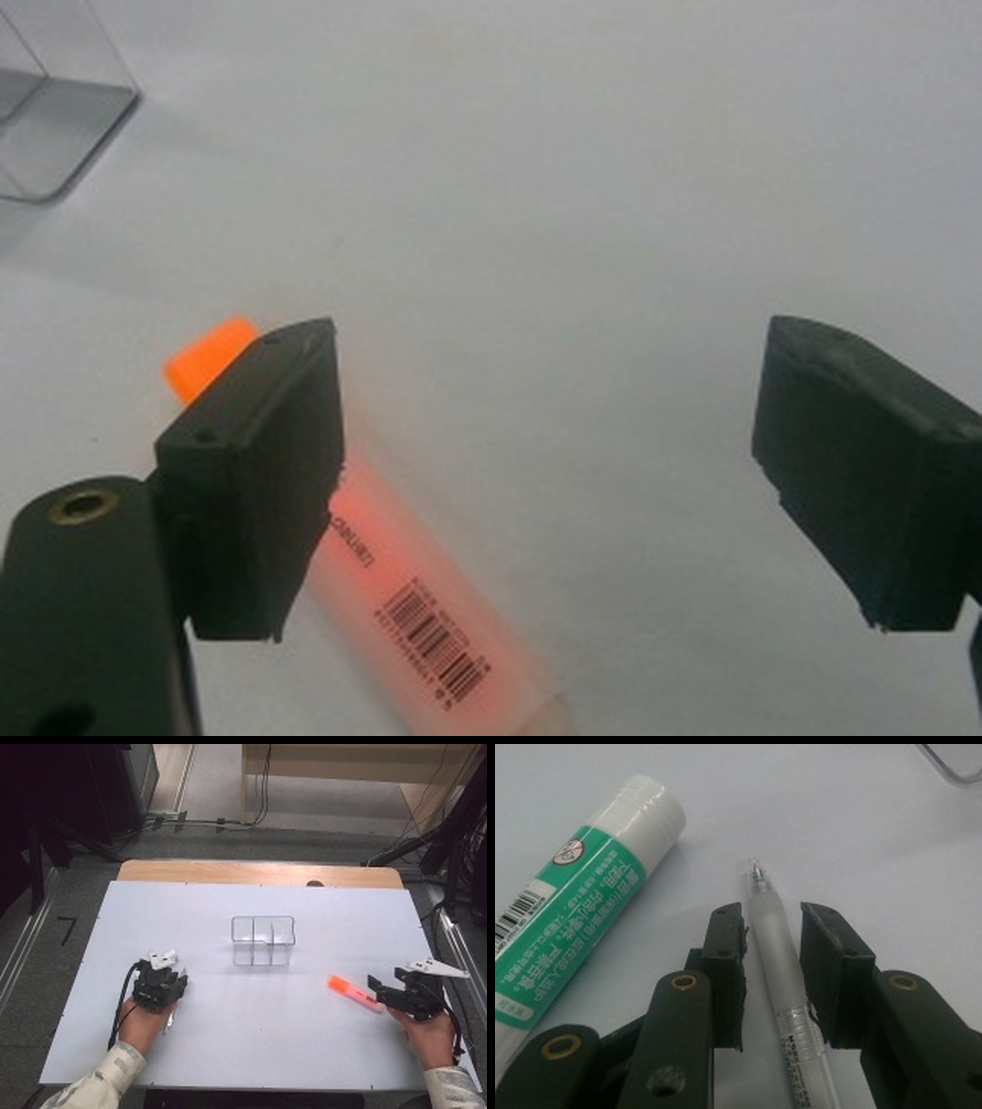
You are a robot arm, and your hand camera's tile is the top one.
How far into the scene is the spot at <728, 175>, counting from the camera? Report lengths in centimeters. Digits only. 19.8
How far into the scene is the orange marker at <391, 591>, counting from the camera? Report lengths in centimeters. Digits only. 12.8
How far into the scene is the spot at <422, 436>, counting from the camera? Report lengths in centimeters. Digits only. 16.2
